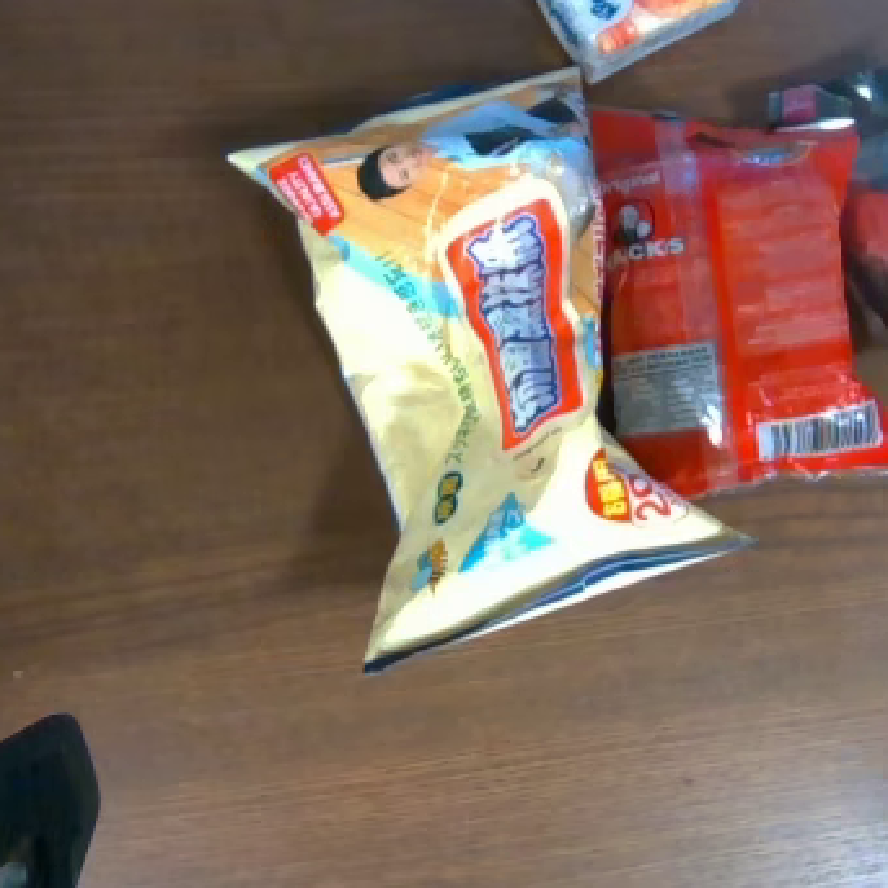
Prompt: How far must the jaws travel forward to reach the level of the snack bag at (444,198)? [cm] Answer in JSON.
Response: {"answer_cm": 22.4}

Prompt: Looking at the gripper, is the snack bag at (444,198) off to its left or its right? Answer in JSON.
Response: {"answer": "left"}

